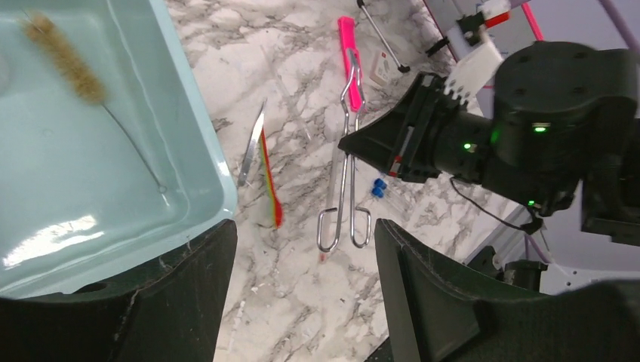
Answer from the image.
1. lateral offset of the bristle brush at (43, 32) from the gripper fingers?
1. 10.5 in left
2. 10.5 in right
1.
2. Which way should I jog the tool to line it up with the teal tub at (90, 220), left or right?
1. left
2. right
1.
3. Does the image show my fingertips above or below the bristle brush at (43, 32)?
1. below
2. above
1.
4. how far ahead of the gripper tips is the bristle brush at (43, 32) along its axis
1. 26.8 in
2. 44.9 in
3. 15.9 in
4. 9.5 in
4.
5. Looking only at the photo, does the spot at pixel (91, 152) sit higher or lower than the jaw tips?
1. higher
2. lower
1.
